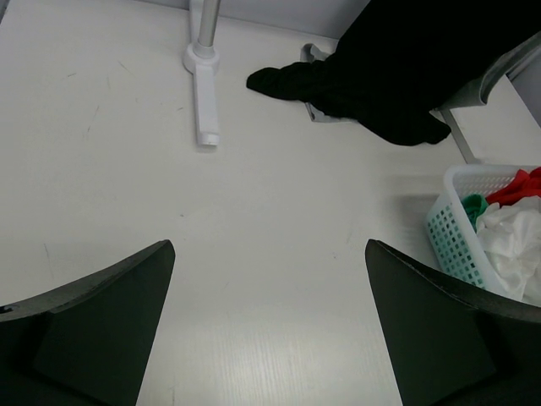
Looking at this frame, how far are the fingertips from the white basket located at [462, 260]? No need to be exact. 390 mm
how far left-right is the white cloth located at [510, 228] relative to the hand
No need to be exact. 293 mm to the right
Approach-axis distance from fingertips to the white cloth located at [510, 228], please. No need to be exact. 154 mm
